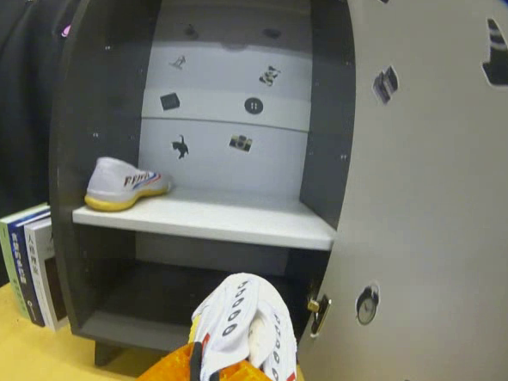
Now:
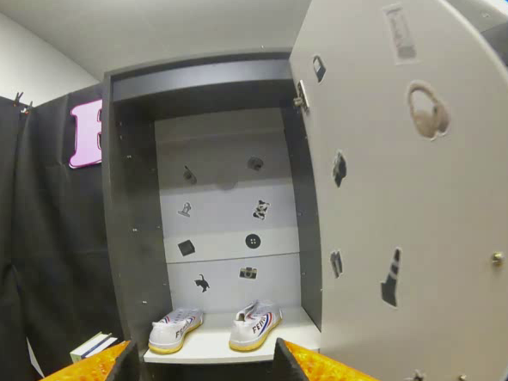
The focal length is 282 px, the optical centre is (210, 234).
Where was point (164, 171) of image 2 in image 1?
[163, 26]
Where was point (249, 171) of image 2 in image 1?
[264, 38]
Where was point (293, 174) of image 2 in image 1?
[314, 50]
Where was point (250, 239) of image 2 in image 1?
[251, 103]
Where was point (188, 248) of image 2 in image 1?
[172, 101]
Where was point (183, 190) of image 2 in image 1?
[181, 44]
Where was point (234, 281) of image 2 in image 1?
[221, 150]
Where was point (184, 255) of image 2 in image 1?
[165, 110]
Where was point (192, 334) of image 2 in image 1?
[152, 199]
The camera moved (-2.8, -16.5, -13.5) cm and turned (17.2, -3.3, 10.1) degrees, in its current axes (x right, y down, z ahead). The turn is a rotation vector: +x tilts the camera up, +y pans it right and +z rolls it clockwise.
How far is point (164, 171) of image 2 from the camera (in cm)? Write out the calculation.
Match in image 1: (163, 26)
Lens distortion: too large to triangulate
Depth by eye ≈ 72.1 cm
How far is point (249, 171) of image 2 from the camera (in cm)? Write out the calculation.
Match in image 1: (264, 38)
Lens distortion: too large to triangulate
Depth by eye ≈ 70.3 cm
